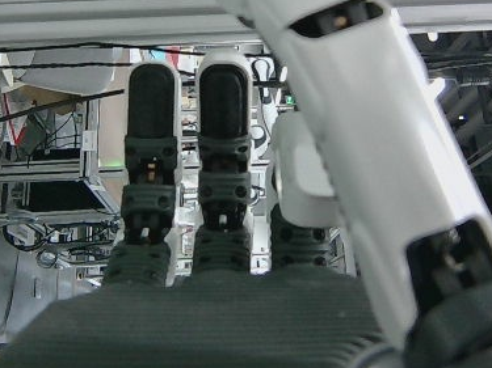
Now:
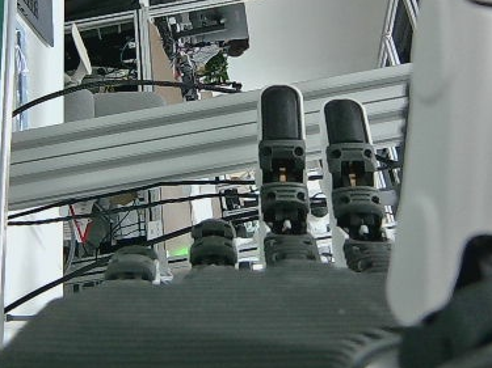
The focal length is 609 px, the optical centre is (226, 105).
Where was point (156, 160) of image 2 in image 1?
[91, 19]
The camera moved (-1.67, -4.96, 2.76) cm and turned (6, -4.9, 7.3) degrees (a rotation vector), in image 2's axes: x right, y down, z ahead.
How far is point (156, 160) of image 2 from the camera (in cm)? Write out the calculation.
In image 1: (91, 19)
Lens distortion: small
With the camera's turn undone = (91, 19) rotated by (-6, 4.9, -7.3) degrees = (140, 98)
Disparity in y = 98 - 160 = -62 px
Pixels from centre = 98 - 105 = -7 px
Depth = (focal length * move down - pixels from centre * move ahead) / disparity = (609 * (-4.96) - (-7) * 2.76) / (-62) = (-3020.64 - (-19.32)) / (-62) = -3001.32 / (-62) = 48.4 cm
